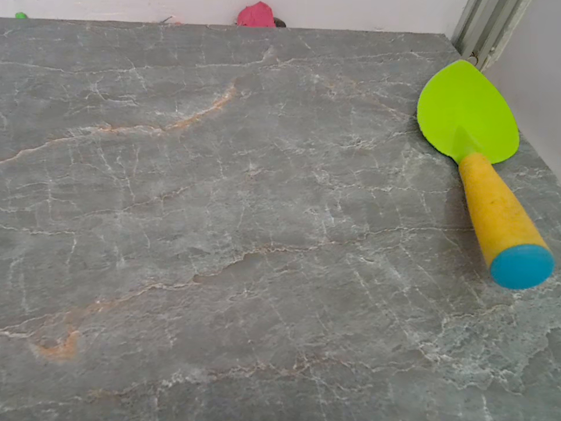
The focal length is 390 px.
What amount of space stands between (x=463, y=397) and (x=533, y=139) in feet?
0.980

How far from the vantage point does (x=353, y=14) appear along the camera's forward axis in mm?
415

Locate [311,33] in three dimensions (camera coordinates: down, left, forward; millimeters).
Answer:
(-154, -26, 392)

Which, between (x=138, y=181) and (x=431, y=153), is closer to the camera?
(x=138, y=181)

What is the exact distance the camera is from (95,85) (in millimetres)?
291

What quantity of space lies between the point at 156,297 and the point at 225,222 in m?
0.059

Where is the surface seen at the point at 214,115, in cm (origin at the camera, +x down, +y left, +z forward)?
(-6.4, 5.0, 28.8)

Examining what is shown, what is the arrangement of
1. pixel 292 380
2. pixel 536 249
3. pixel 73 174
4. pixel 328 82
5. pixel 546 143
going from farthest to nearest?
1. pixel 546 143
2. pixel 328 82
3. pixel 73 174
4. pixel 536 249
5. pixel 292 380

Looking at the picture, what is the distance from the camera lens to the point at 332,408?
16.6 centimetres

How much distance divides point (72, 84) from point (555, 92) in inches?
15.93

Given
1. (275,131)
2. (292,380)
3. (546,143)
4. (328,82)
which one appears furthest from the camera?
(546,143)

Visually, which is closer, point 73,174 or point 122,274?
point 122,274

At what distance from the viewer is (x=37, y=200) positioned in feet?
0.690

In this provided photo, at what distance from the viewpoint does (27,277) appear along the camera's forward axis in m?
0.178

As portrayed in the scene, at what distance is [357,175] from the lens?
26.8 cm

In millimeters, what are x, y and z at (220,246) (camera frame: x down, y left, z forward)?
(19, 34, 211)

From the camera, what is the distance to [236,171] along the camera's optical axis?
25.2cm

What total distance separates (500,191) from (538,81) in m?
0.221

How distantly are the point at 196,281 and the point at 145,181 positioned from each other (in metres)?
0.076

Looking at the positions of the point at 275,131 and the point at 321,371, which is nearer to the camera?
the point at 321,371

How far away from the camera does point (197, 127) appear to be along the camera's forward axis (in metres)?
0.276

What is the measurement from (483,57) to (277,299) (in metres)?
0.382

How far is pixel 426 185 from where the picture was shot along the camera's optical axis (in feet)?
0.892
